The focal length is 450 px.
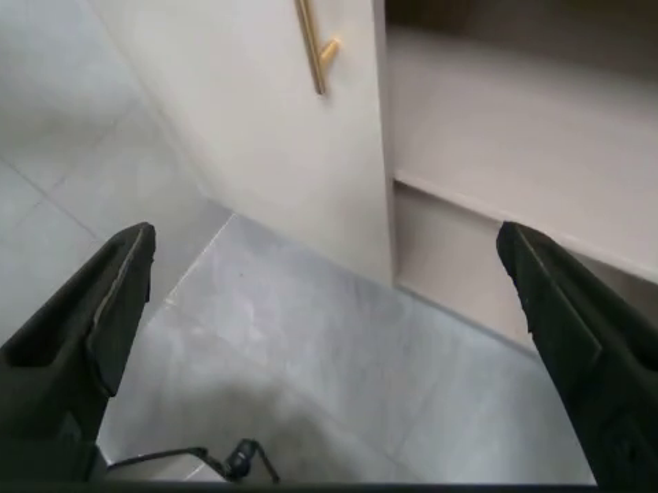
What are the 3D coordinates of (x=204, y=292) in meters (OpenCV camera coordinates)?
(-0.274, 0.102, 0.970)

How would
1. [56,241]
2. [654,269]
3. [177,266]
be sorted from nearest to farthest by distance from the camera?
[654,269] < [56,241] < [177,266]

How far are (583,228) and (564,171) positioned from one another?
7.2 centimetres

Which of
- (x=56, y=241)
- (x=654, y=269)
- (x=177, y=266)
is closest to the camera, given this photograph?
(x=654, y=269)

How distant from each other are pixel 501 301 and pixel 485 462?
0.847ft

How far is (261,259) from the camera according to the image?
0.97 metres

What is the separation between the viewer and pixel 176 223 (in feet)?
2.84

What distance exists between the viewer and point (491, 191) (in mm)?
513

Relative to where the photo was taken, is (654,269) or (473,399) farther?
(473,399)

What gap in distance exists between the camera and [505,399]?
2.475 feet

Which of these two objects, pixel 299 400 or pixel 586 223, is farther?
pixel 299 400

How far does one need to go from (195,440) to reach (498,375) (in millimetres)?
567

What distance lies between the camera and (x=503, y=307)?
0.70m

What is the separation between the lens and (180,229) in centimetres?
88.2

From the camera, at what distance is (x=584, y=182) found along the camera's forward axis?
1.648 feet

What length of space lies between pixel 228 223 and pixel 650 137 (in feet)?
2.53

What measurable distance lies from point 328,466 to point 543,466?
338 millimetres

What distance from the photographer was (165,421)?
87.1 cm

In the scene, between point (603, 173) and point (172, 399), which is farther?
point (172, 399)

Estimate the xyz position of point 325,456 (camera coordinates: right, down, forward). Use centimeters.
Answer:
(-0.7, 37.0, 78.3)

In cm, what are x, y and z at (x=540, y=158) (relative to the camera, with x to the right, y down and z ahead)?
(23.9, -10.1, 52.4)

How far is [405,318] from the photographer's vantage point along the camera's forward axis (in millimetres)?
854

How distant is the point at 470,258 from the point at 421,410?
0.904 ft
